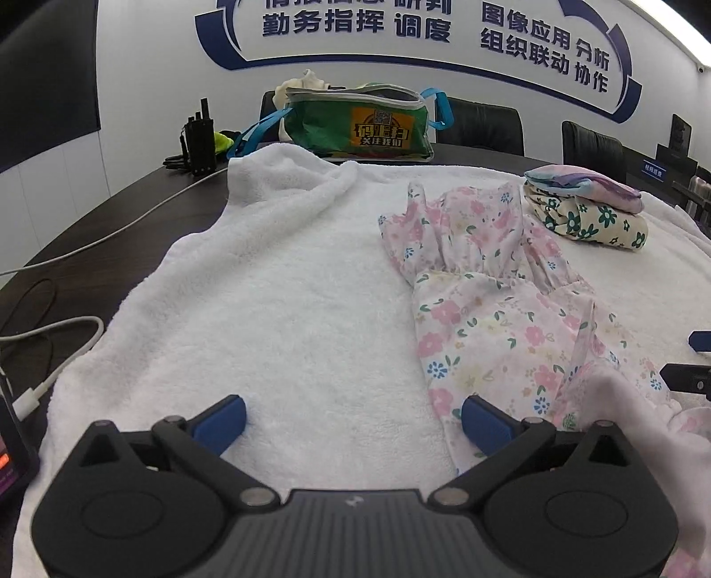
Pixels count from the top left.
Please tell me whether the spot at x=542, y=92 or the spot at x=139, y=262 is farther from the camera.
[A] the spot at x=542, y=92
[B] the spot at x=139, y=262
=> [A] the spot at x=542, y=92
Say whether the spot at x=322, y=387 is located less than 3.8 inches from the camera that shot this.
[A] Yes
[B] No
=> [B] No
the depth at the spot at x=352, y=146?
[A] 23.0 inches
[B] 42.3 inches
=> [A] 23.0 inches
